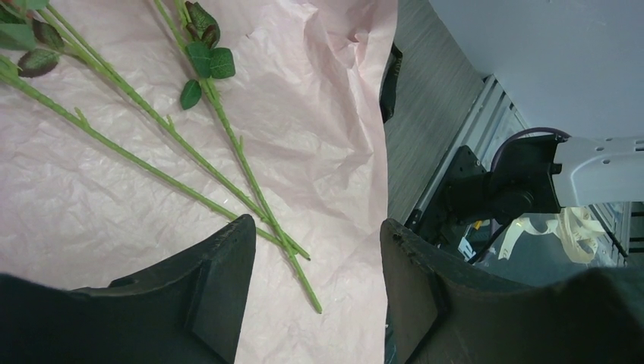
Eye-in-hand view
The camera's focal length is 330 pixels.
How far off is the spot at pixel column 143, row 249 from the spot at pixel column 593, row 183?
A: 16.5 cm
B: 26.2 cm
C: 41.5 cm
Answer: C
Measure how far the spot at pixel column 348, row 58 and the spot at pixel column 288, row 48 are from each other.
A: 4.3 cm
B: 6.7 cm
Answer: B
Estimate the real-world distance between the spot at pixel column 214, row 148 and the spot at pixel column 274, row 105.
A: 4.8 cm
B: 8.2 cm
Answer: B
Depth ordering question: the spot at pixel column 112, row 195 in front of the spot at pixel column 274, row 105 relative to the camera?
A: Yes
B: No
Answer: A
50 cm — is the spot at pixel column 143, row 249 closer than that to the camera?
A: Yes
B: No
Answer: A
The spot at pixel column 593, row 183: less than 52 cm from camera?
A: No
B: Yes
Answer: B
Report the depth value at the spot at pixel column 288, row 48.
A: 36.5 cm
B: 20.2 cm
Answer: A
